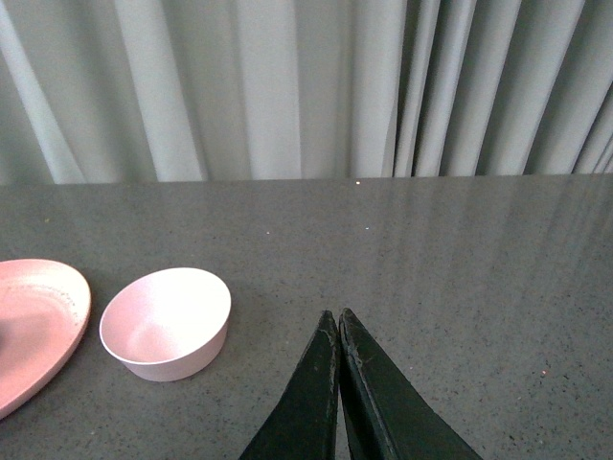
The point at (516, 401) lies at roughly 31.9 centimetres from the camera.
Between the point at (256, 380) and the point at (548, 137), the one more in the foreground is the point at (256, 380).
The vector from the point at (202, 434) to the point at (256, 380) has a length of 6.1 centimetres.
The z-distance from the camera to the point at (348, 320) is 9.3 centimetres.
